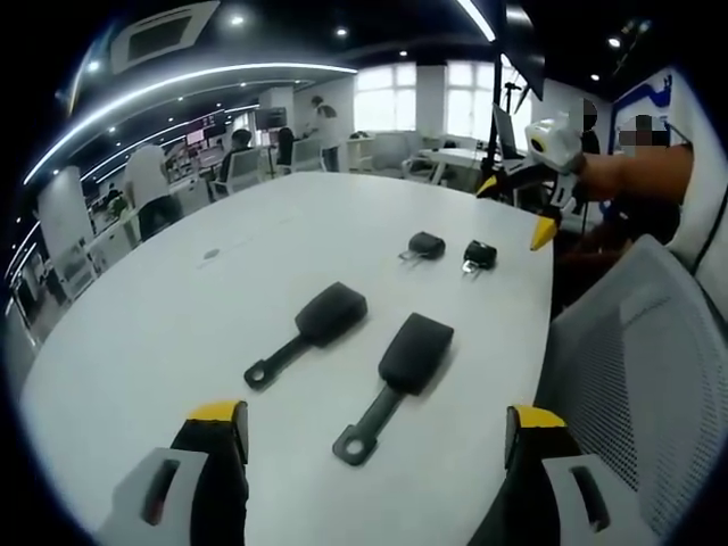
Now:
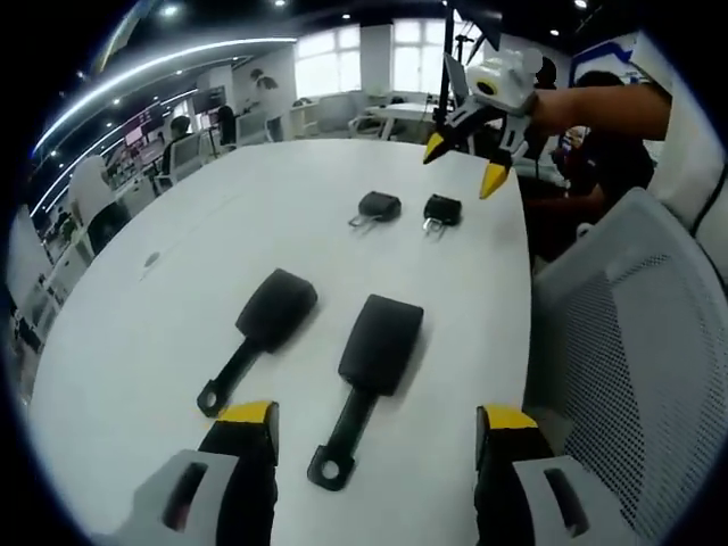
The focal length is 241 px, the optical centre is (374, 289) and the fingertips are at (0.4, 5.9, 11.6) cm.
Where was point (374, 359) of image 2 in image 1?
[409, 363]
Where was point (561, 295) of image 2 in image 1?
[573, 333]
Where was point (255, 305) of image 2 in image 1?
[314, 307]
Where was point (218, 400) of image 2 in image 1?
[265, 377]
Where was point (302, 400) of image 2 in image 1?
[340, 388]
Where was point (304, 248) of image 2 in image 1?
[358, 270]
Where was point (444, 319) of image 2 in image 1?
[470, 341]
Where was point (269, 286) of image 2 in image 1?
[328, 293]
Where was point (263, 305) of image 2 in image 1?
[321, 308]
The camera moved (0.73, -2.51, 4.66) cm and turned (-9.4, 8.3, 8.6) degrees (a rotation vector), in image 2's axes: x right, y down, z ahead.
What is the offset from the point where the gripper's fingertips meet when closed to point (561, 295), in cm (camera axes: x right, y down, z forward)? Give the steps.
Match in image 1: (573, 333)
Lens distortion: too large to triangulate
Estimated depth ≈ 20.5 cm
Right of the camera ≈ 20.5 cm
Down from the camera ≈ 0.6 cm
From the fingertips = (right, down, depth) - fingertips = (20.5, 0.6, 20.5) - (0.4, 5.9, 11.6) = (20.1, -5.3, 8.9) cm
Between the fingers? no
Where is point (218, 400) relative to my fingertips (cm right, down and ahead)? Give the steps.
Match in image 1: (265, 377)
Lens distortion: too large to triangulate
Estimated depth ≈ 15.9 cm
Right of the camera ≈ -13.3 cm
Down from the camera ≈ 9.6 cm
From the fingertips = (right, down, depth) - fingertips = (-13.3, 9.6, 15.9) - (0.4, 5.9, 11.6) = (-13.7, 3.7, 4.3) cm
Between the fingers? no
